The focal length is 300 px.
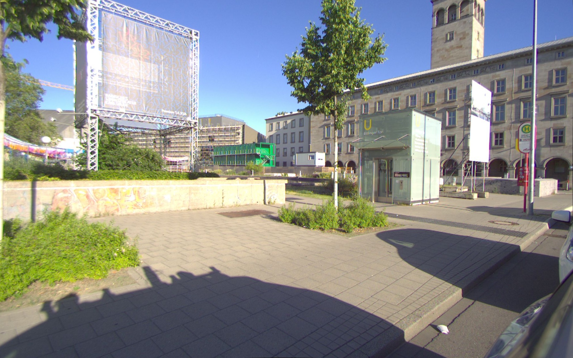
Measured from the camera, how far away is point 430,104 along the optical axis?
183ft

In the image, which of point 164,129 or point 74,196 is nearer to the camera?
point 74,196

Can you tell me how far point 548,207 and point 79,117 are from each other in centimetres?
2280

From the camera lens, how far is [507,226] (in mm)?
8120

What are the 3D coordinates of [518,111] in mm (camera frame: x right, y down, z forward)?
(36571, -9592, 45987)

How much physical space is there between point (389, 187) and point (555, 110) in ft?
145

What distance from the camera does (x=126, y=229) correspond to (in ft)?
20.7

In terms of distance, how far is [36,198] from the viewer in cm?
695

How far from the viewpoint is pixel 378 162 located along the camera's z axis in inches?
583

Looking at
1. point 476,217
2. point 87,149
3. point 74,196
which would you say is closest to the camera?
point 74,196

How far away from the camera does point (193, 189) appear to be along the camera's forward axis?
376 inches

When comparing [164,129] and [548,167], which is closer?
[164,129]

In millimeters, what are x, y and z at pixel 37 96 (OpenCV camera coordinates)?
(-49321, -15387, 59594)

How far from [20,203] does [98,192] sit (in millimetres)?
1548

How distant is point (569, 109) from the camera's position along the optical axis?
41.8m

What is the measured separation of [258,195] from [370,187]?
637 cm

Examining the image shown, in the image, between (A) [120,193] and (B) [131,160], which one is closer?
(A) [120,193]

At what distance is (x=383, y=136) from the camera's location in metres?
14.3

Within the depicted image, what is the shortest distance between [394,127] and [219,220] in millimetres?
9809

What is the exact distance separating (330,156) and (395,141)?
60.5 metres

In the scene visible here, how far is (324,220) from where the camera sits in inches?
283

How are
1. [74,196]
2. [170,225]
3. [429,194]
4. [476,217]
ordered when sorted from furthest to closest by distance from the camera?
[429,194], [476,217], [74,196], [170,225]

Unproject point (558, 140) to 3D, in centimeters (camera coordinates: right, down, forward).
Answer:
(4164, -517, 4474)
